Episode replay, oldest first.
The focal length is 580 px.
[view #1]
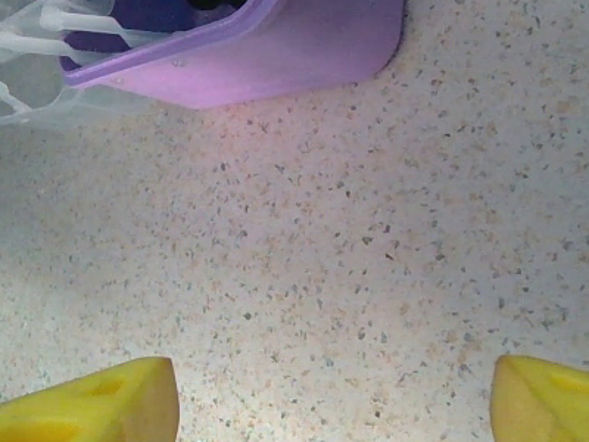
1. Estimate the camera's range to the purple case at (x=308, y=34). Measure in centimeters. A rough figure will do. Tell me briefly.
The purple case at (x=308, y=34) sits about 19cm away.
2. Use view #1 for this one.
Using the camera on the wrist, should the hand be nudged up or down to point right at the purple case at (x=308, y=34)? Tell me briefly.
Nudge it up.
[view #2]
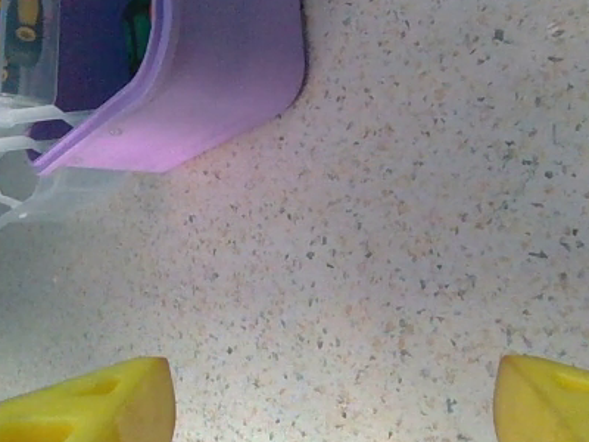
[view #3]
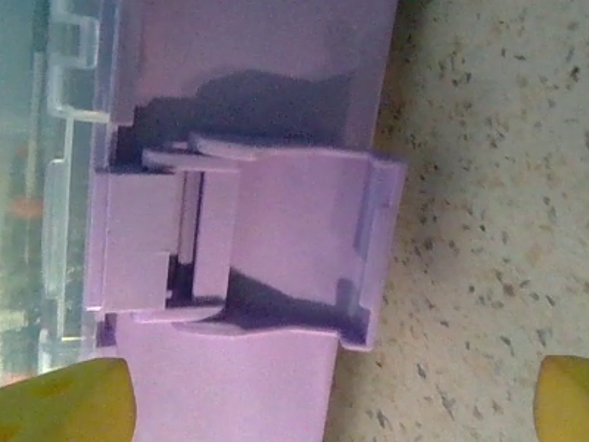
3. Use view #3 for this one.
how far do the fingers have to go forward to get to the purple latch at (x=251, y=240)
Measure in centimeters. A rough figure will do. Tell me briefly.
About 4cm, forward only.
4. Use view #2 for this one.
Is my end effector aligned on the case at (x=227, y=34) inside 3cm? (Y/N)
N.
